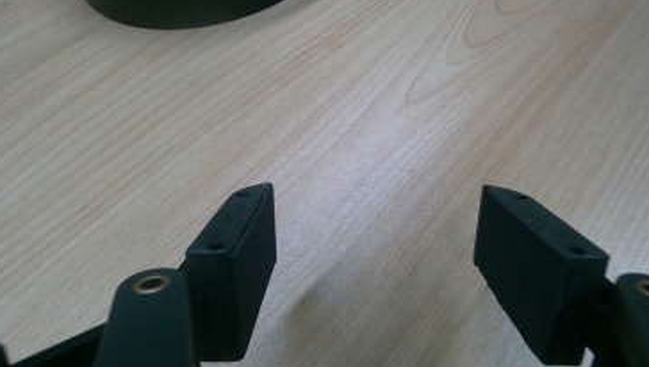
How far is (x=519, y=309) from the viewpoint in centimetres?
7.9

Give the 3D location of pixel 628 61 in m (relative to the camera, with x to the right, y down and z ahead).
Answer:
(0.130, -0.052, 0.160)

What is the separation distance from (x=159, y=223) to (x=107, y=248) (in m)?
0.018

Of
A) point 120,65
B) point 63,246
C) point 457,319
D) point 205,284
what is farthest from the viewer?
point 120,65

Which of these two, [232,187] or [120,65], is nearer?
[232,187]

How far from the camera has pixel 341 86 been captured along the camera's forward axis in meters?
0.166

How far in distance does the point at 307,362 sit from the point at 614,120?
0.467 feet

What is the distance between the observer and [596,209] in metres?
0.125

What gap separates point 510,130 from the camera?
14.5cm

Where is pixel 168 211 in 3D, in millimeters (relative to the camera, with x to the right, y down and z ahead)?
(-55, 10, 138)

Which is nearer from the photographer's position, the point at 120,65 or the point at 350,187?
the point at 350,187

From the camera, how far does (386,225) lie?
0.128m

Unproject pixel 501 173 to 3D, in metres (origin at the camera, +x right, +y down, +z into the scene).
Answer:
(0.063, -0.003, 0.135)

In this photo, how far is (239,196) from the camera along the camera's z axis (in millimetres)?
90

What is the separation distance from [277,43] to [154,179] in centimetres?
8.6

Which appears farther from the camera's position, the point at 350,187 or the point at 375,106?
the point at 375,106

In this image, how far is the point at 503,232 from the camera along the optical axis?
8.4cm

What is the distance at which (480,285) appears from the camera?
0.375 ft

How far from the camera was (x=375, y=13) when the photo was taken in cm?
19.2

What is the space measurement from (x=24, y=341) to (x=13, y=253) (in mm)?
33

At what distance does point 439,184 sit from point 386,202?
0.020 m

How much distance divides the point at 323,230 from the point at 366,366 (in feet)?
0.144

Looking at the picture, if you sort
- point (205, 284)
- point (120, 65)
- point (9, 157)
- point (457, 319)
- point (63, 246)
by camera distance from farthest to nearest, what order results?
point (120, 65), point (9, 157), point (63, 246), point (457, 319), point (205, 284)
